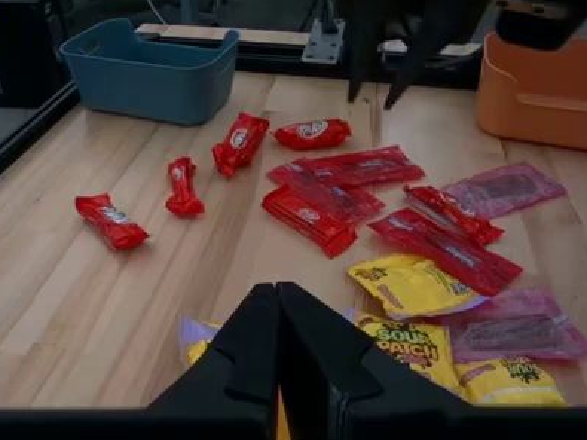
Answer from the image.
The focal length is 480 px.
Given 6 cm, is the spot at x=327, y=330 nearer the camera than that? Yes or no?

no

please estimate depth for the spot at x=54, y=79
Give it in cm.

226.1 cm

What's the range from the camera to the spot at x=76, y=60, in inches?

21.1 in

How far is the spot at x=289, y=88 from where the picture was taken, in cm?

66.5 cm

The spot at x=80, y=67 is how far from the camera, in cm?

54.4 cm

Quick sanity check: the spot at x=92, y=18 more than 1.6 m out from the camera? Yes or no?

yes

